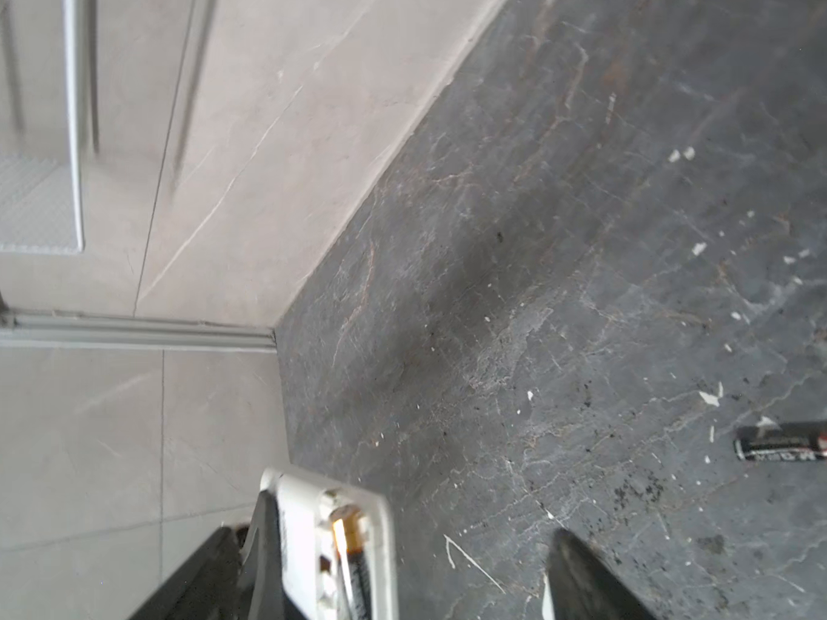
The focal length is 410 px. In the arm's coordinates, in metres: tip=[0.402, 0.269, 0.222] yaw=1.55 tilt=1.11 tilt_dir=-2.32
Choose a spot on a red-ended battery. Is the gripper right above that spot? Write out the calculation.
Red-ended battery: at (801, 440)
Spot straight below the gripper: (724, 460)
Offset right in the picture ≈ 0.033 m
Offset up in the picture ≈ 0.013 m
Picture right, in the arm's axes = (cos(yaw), sin(yaw)) = (cos(1.55), sin(1.55)) = (0.021, 1.000)
Picture up, in the arm's axes = (-sin(yaw), cos(yaw)) = (-1.000, 0.021)
Move = offset right × picture right + offset up × picture up = 0.033 × (0.021, 1.000) + 0.013 × (-1.000, 0.021) = (-0.012, 0.033) m
Target = tip + move = (0.402, 0.269) + (-0.012, 0.033) = (0.390, 0.302) m
Distance to move = √((-0.012)² + 0.033²) = 0.035 m
Lined up (within 0.02 m)? 0.035 ≥ 0.02, so no
